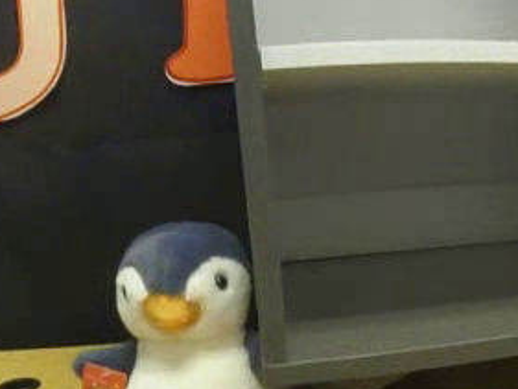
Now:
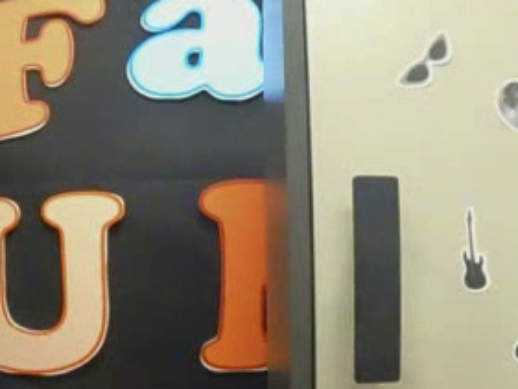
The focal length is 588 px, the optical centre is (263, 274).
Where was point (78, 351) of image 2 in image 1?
[36, 85]
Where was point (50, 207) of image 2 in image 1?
out of view
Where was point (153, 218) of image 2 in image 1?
out of view
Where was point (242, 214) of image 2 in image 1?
out of view
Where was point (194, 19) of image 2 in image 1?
out of view
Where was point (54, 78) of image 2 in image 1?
out of view
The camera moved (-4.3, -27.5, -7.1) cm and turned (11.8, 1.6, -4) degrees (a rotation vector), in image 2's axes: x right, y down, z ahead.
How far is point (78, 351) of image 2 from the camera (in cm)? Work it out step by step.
Same point in image 1: (36, 85)
Lens distortion: too large to triangulate
Depth by eye ~ 84.8 cm
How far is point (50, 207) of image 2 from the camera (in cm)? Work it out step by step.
Same point in image 1: out of view, so can't triangulate
Depth by eye ~ 84.6 cm
